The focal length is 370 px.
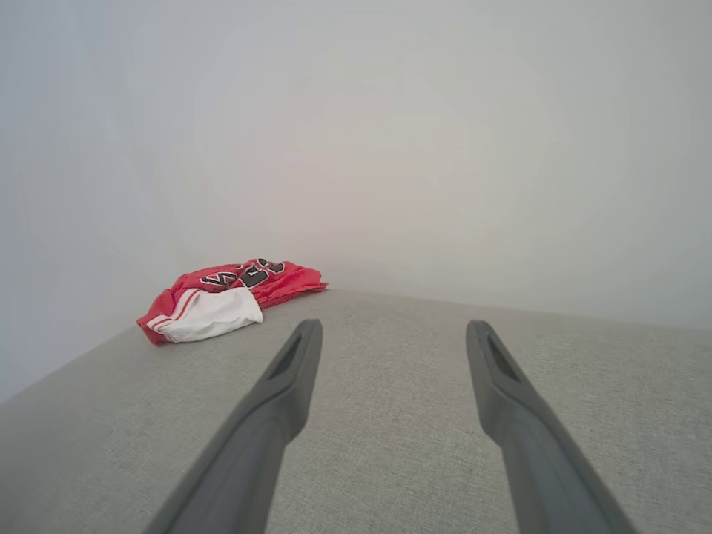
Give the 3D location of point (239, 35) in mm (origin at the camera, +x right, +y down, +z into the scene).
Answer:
(-204, -409, 666)

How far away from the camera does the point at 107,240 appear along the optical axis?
94.8 cm

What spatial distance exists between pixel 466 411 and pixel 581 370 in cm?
11.3

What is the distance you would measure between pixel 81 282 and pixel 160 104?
0.446 m

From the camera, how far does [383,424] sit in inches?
11.56

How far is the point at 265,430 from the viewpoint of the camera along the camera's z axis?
0.077 meters

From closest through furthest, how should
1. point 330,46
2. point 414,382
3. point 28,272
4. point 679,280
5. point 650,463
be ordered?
point 650,463 < point 414,382 < point 679,280 < point 330,46 < point 28,272

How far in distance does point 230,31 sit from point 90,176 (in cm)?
50.0

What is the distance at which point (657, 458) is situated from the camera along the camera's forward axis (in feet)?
0.722

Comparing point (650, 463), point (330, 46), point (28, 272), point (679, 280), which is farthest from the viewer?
point (28, 272)

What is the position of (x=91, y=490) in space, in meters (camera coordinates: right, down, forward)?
(-0.213, 0.180, 0.309)

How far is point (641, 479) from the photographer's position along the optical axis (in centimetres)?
21.1

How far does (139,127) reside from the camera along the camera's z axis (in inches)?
35.29

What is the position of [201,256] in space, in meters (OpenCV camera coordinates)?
(-0.392, -0.027, 0.986)

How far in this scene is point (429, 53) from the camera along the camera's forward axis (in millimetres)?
521

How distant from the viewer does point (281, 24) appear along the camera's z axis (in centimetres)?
61.8

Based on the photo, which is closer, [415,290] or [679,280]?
[679,280]

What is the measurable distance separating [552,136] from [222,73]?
600mm

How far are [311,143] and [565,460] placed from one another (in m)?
0.681

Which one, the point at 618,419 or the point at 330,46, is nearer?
the point at 618,419

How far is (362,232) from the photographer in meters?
0.707

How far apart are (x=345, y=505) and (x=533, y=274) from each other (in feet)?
1.529

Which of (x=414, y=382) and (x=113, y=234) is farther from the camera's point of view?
(x=113, y=234)
